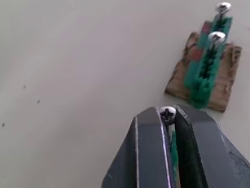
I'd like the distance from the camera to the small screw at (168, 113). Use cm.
9.8 cm
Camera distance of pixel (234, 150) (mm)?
74 mm
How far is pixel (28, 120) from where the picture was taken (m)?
0.130 m
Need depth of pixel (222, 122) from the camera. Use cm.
12.7 cm
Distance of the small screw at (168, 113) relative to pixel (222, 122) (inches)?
1.5 in
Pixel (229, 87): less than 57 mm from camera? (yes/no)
No
